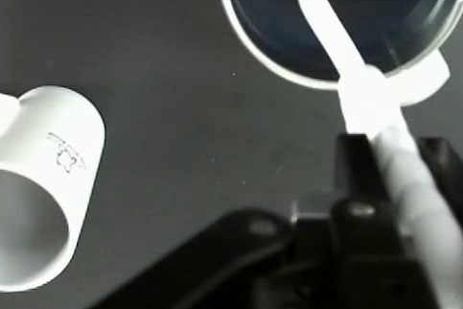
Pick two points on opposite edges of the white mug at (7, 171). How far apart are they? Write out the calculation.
Actual size ≈ 12.6 cm
Opposite edges: (1, 292), (11, 96)
Apparent size = sqrt((11 - 1)^2 + (292 - 96)^2) = 196 px
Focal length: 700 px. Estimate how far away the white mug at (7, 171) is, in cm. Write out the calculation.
Distance = focal length * actual size / apparent size = 700 * 12.6 / 196 = 45.0 cm
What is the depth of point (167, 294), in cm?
10.1
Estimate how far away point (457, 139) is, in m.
0.517
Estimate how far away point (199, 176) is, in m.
0.524
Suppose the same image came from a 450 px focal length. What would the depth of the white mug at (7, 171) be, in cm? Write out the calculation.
Distance = focal length * actual size / apparent size = 450 * 12.6 / 196 = 28.9 cm
